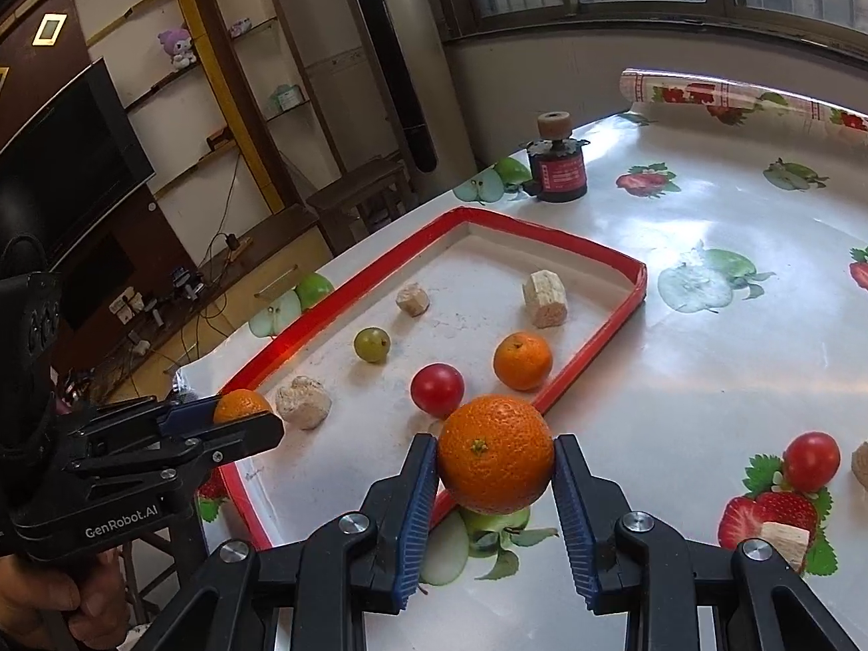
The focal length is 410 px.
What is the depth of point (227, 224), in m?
1.725
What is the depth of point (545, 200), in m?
0.419
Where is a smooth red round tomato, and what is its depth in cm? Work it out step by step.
Location: (439, 388)
Edges: (419, 407), (456, 370)
Size in pixels = sqrt((456 - 419)^2 + (407 - 370)^2) = 52 px
Physical size ≈ 3.2 cm
Depth = focal length * physical size / size in pixels = 410 * 3.2 / 52 = 25.2 cm
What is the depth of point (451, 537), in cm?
19.9
